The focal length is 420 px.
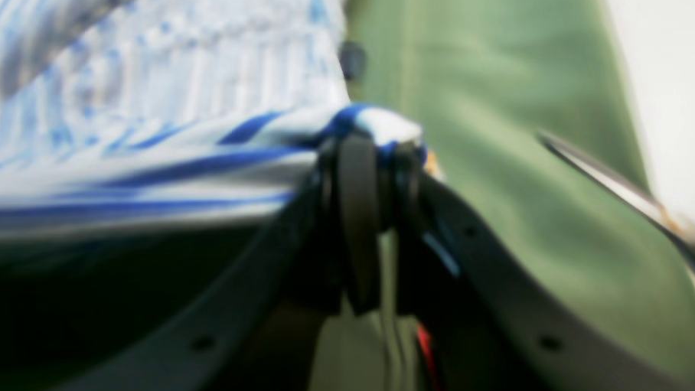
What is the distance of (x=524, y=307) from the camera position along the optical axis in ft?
0.201

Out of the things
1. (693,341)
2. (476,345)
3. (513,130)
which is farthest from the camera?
(513,130)

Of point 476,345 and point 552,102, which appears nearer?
point 476,345

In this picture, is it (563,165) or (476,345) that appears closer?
(476,345)

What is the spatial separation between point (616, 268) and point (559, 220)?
0.135 feet

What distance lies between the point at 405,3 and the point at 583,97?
156mm

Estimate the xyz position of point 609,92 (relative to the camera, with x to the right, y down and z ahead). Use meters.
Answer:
(0.184, -0.072, 0.280)

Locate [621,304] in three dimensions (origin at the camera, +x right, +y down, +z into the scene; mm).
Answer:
(155, 61, 224)

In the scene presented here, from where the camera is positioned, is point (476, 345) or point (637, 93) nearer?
point (476, 345)

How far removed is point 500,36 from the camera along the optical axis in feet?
1.032

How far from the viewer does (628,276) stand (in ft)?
0.751

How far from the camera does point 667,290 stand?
0.225 metres

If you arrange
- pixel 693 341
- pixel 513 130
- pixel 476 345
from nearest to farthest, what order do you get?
pixel 476 345
pixel 693 341
pixel 513 130

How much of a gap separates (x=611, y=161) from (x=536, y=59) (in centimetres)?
9.5

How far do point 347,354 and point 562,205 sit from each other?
158 mm

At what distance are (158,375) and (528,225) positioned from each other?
0.237 meters

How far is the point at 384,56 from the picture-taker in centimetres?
31.4

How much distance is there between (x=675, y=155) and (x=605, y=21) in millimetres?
120

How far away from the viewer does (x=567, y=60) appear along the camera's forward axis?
298 mm

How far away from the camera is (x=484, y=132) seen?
0.280 metres

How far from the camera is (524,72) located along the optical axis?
298 millimetres

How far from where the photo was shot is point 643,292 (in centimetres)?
22.5

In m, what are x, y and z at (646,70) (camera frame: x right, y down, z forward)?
(0.221, -0.093, 0.293)
